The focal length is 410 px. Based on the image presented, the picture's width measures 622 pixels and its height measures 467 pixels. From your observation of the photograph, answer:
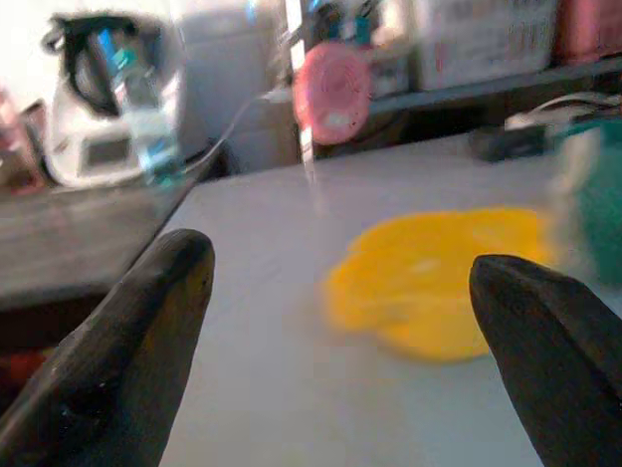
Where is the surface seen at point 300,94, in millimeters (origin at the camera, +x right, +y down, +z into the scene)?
(-16, -210, 605)

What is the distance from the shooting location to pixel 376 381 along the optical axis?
0.214m

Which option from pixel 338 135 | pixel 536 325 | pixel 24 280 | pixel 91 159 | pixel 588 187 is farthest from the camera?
pixel 91 159

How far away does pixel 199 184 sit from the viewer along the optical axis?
70.0cm

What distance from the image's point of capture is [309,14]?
0.633m

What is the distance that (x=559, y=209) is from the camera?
0.816 feet

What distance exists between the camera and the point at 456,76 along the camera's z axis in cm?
65.9

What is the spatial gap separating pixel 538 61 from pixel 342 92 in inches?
13.34

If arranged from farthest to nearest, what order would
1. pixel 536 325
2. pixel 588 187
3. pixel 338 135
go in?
pixel 338 135 > pixel 588 187 > pixel 536 325

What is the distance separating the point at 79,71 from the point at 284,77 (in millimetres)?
382

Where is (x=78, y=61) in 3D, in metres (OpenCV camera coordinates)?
(-0.426, -0.316, 0.738)

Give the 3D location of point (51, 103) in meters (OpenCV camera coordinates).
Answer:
(-0.537, -0.270, 0.835)

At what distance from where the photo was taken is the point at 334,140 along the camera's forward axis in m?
0.633

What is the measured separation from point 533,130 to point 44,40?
34.08 inches

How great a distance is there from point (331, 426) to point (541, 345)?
146 millimetres

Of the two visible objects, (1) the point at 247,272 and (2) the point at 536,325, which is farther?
(1) the point at 247,272

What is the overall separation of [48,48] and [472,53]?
0.784 metres

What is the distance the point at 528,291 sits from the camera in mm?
76

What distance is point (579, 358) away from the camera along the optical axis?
0.205 ft

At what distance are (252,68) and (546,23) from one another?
61.0cm

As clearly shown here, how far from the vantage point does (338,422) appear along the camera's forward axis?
19.5 cm

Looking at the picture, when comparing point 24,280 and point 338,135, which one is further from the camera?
point 338,135

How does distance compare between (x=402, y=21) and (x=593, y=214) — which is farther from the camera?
(x=402, y=21)
